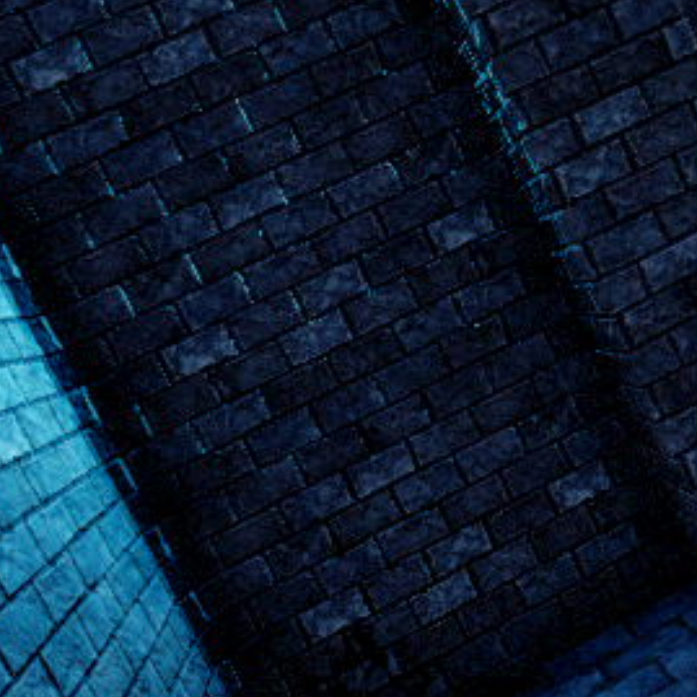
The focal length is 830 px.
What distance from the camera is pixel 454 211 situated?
4.34m

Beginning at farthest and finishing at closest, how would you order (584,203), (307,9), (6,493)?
(307,9) → (584,203) → (6,493)

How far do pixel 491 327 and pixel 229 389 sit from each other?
1.40 meters

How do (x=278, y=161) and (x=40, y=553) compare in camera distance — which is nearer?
(x=40, y=553)

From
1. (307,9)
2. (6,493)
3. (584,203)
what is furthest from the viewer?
(307,9)

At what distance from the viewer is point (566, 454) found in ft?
14.5

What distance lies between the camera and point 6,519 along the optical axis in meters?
3.12

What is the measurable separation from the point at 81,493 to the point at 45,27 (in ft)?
7.41

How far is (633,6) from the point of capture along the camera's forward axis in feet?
12.4

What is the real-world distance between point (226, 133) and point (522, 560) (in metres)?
2.73

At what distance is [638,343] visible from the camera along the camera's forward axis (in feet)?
12.7

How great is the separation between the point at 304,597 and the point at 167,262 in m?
1.87

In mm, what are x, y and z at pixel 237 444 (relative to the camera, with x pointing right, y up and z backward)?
(-534, -494, -4407)

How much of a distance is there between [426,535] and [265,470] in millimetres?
916

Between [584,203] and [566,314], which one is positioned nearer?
[584,203]

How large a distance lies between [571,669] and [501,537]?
0.79m

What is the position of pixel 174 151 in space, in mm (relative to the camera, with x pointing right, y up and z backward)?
(-828, 986, -4327)

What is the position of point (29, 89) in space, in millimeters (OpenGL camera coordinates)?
(-1501, 1260, -4309)

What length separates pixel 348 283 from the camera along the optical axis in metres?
4.36

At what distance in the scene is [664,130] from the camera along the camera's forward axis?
383 centimetres

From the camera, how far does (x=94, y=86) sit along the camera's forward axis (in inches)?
170

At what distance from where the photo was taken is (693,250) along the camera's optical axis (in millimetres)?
3859
